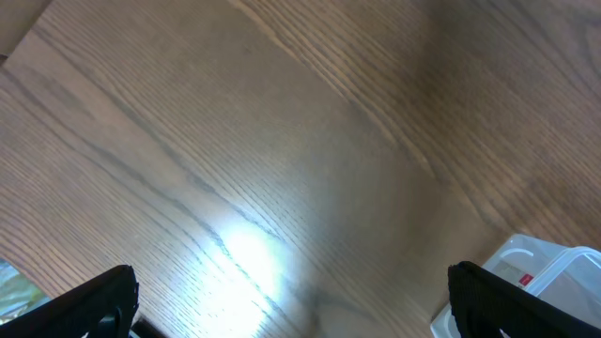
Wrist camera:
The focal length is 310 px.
From the lens, the spot at pixel 578,73 is about three hundred sixty-five millimetres away.
The segment joining the spot at pixel 161,289 and the spot at pixel 95,265 has a length of ninety-five millimetres.
The camera is separated from the spot at pixel 578,188 by three hundred sixty-nine millimetres.
From the viewpoint, the spot at pixel 95,265 is farther than the spot at pixel 550,267 by approximately one hundred twenty-two millimetres.
The spot at pixel 282,192 and the spot at pixel 550,267 sit about two hundred eighty-three millimetres from each other.
